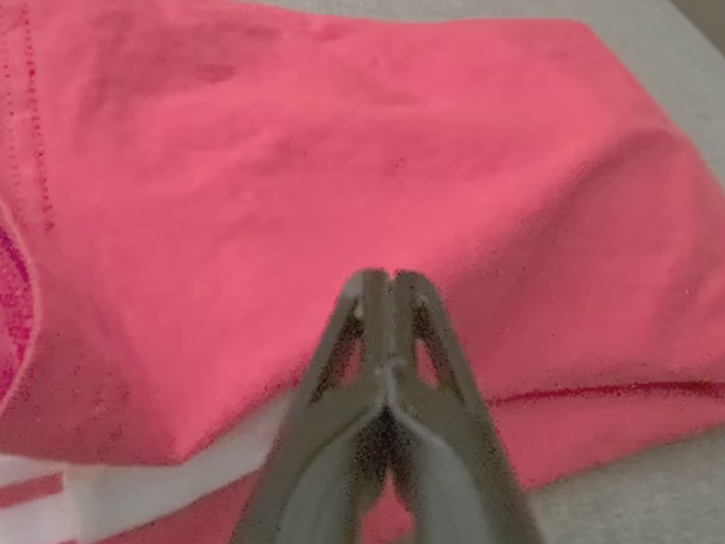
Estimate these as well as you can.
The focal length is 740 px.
Operator: From this vantage point, how far off is the folded red shirt @ (321,201)? (Unit: cm) Reply in plain English.
Robot: 17.0 centimeters or so.
Operator: What distance is there between the folded red shirt @ (321,201) and the spot at (580,191)? (Unit: cm) Reply in plain English.
Robot: 6.7 centimeters or so.
Operator: Of the two, the spot at (565,105) and the spot at (348,140), which is closest to the camera? Reply in plain English.
Robot: Looks like the spot at (348,140).
Operator: Give me the range from the camera to the spot at (578,454). (Unit: cm) Reply in plain English.
Robot: About 17.6 centimeters.
Operator: Could you estimate how far the spot at (282,195) is from the camera? (Unit: cm) Reply in plain English.
Robot: It's roughly 16.8 centimeters from the lens.
Operator: Tell me the distance from the camera to the spot at (580,191). (Unit: cm) Reply in plain English.
Robot: The depth is 18.6 centimeters.
Operator: Distance, the spot at (325,150) to the spot at (196,101)? (Unit: cm) Reply in plain English.
Robot: Straight line: 3.5 centimeters.
